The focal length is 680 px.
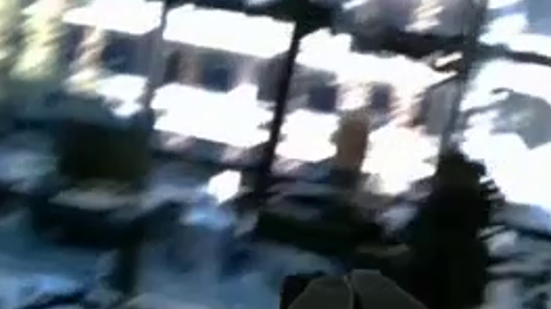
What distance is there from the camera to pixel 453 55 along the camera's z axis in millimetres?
2783

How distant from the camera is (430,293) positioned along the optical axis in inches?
28.17

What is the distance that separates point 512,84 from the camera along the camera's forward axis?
9.014 feet

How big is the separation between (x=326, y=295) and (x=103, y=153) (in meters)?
2.209

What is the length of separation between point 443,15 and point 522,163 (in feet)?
2.254

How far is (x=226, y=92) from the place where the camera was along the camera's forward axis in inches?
121.05

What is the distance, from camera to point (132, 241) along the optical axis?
221.7 cm

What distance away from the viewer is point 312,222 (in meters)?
1.114

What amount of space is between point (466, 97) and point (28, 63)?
2029mm

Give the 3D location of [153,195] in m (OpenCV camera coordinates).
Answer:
(-0.405, 0.137, 2.232)

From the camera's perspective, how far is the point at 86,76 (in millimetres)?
3194

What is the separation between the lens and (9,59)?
128.37 inches

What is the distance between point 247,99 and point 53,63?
0.963 metres

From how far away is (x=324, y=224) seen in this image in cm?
110.7

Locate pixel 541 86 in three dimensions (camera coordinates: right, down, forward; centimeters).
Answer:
(106.5, -26.9, 272.6)

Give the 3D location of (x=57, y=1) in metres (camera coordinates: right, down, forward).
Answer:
(-1.034, -0.723, 3.221)

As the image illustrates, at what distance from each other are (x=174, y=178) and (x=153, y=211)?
88.0 cm
